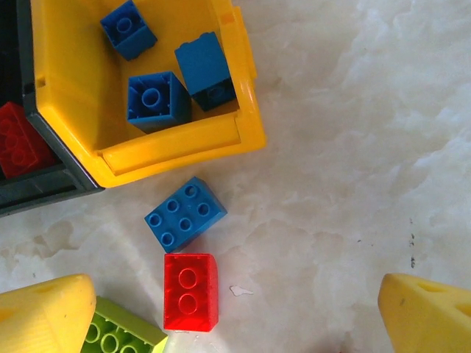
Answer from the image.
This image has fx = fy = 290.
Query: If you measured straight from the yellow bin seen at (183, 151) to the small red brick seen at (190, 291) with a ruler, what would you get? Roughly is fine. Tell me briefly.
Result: 9 cm
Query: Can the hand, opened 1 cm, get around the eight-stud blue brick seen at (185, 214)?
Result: no
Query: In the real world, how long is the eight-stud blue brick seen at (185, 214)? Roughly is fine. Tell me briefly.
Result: close to 5 cm
